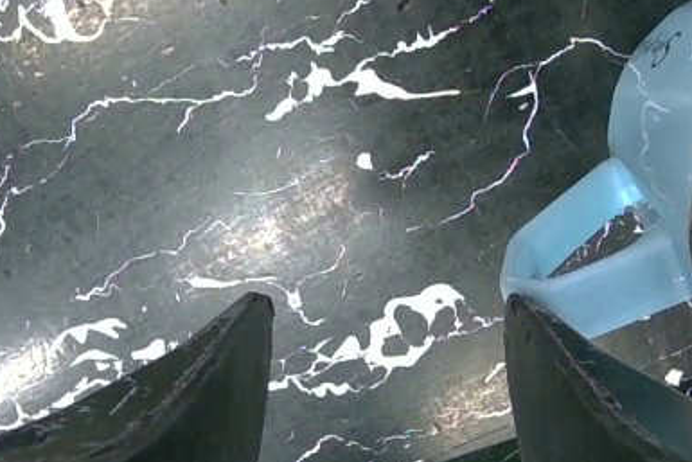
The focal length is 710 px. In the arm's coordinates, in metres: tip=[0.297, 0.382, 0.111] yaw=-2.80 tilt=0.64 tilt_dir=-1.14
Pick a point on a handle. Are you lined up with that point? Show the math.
Handle: pixel (633, 283)
Spot straight below the gripper: (413, 214)
Offset right in the image ≈ 0.050 m
Offset up in the image ≈ 0.007 m (as if seen from straight overhead; perspective puts the point's pixel below the landing spot)
Image right, in the arm's axes = (cos(yaw), sin(yaw)) = (cos(-2.80), sin(-2.80)) = (-0.942, -0.335)
Image up, in the arm's axes = (-sin(yaw), cos(yaw)) = (0.335, -0.942)
Move = offset right · image right + offset up · image up = 0.050 · (-0.942, -0.335) + 0.007 · (0.335, -0.942) = (-0.045, -0.023) m
New position = tip + move = (0.297, 0.382) + (-0.045, -0.023) = (0.252, 0.359) m
Distance to move = √((-0.045)² + (-0.023)²) = 0.051 m
Lined up (within 0.02 m)? 0.051 ≥ 0.02, so no
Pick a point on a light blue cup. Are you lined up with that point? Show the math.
Light blue cup: pixel (682, 71)
Spot straight below the gripper: (413, 214)
Offset right in the image ≈ 0.061 m
Offset up in the image ≈ 0.049 m
Image right, in the arm's axes = (cos(yaw), sin(yaw)) = (cos(-2.80), sin(-2.80)) = (-0.942, -0.335)
Image up, in the arm's axes = (-sin(yaw), cos(yaw)) = (0.335, -0.942)
Move = offset right · image right + offset up · image up = 0.061 · (-0.942, -0.335) + 0.049 · (0.335, -0.942) = (-0.041, -0.067) m
New position = tip + move = (0.297, 0.382) + (-0.041, -0.067) = (0.256, 0.315) m
Distance to move = √((-0.041)² + (-0.067)²) = 0.079 m
Lined up (within 0.02 m)? 0.079 ≥ 0.02, so no
